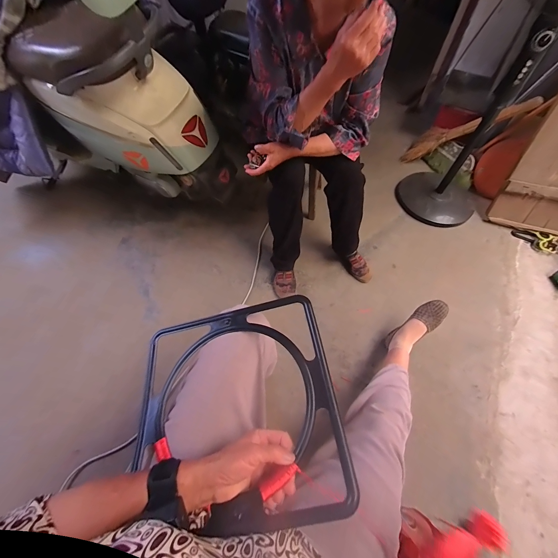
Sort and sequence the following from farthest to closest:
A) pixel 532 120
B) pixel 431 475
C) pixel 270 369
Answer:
1. pixel 532 120
2. pixel 431 475
3. pixel 270 369

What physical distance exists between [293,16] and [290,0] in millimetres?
31

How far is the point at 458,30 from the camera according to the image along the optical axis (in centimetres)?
143.6

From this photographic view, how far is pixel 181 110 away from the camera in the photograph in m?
0.868

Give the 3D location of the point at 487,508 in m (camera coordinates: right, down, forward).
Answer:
(0.566, 0.623, 0.717)

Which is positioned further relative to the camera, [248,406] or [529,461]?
[529,461]

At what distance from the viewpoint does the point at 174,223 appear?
1310 mm

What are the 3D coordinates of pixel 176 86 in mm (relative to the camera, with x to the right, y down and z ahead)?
(-335, -630, 865)

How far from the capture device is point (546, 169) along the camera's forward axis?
3.666ft

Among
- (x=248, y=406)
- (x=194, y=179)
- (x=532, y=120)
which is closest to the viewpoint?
(x=248, y=406)

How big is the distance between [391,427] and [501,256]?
3.480ft

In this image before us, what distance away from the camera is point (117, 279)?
3.813 feet

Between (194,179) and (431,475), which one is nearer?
(431,475)

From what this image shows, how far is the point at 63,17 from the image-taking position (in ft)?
2.499

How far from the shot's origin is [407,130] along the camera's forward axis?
6.274 ft

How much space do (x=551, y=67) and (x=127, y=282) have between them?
1963 millimetres

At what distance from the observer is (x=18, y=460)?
0.890m

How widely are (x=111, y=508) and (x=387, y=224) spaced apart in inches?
51.43

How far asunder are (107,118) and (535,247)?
1.847 m

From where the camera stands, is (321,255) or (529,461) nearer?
(529,461)

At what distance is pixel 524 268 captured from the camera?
115.2 centimetres

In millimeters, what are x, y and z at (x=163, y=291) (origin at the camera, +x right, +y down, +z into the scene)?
(-490, 55, 1124)

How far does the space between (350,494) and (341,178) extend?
0.826 m
